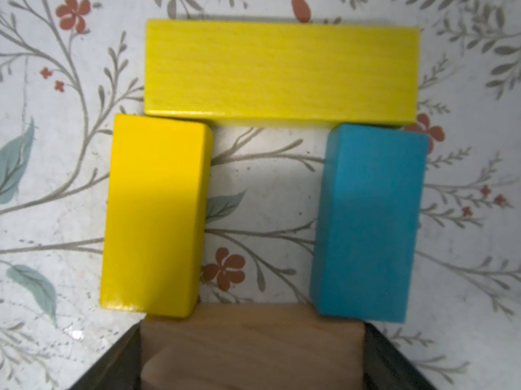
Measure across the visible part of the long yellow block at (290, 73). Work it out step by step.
True size ≈ 8.8 cm
Endpoints: (145, 70), (418, 77)
Apparent size = √((418 - 145)² + (77 - 70)²) = 273 px
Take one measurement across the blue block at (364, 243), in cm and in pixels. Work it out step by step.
True size ≈ 6.0 cm
Endpoints: (355, 318), (379, 128)
Apparent size = √((379 - 355)² + (318 - 128)²) = 192 px
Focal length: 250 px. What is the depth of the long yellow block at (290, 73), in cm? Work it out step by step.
Distance = focal length × true size / apparent size = 250 × 8.8 / 273 = 8.1 cm
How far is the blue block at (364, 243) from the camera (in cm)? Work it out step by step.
Distance = focal length × true size / apparent size = 250 × 6.0 / 192 = 7.8 cm
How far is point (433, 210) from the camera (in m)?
0.097
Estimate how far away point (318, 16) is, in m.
0.094
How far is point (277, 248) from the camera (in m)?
0.097
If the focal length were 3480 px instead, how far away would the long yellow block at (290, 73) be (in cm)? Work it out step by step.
Distance = focal length × true size / apparent size = 3480 × 8.8 / 273 = 112.2 cm
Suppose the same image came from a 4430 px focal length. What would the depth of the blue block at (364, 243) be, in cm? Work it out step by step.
Distance = focal length × true size / apparent size = 4430 × 6.0 / 192 = 138.4 cm
